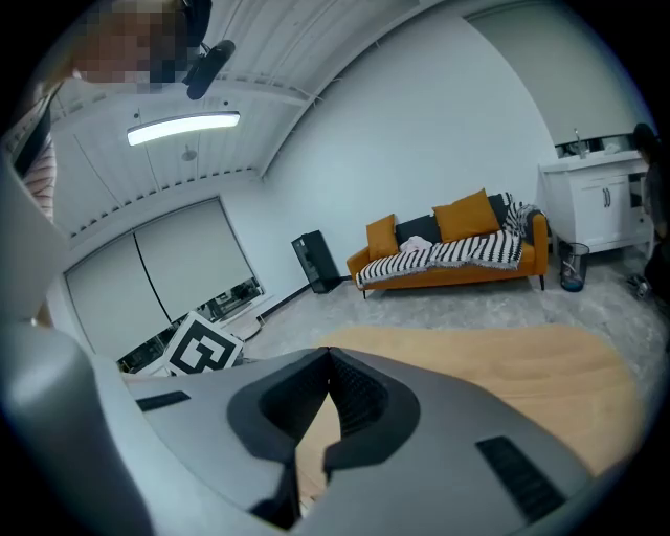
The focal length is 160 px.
- Give the depth of the surface at column 259, row 237 relative to the camera. (Unit: m)
= 2.91
- How far apart, point to point, are the surface at column 259, row 237 and the surface at column 288, row 266? (Unit: m)
= 0.83
- Give the depth of the surface at column 288, row 266 relative to the camera. (Unit: m)
= 3.23
- Need the farther of the surface at column 446, row 251 and the surface at column 251, row 322 from the camera.
= surface at column 251, row 322
- If I'm looking through this camera, how far away is the surface at column 358, row 146? (Unit: m)
= 1.60
- From where the camera stands, is the surface at column 364, row 255 or the surface at column 341, row 214 closer?
= surface at column 364, row 255
